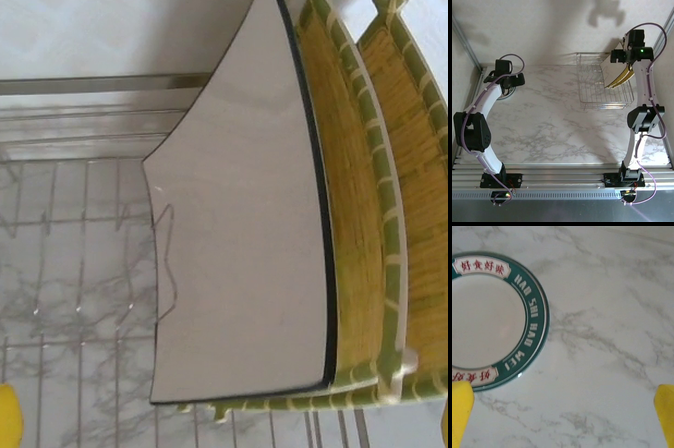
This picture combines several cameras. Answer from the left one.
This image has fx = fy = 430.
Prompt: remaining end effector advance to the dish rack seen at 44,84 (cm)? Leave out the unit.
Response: 28.0

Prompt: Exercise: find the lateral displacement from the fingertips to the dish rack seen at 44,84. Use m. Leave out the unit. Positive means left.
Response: 0.147

